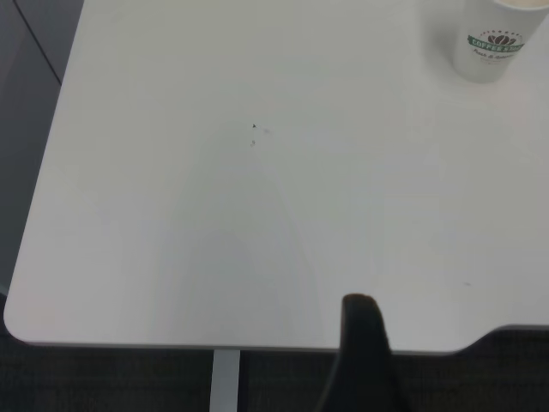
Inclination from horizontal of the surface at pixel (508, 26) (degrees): 78°
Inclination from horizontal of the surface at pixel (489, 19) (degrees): 79°
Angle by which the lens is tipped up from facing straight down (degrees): 27°
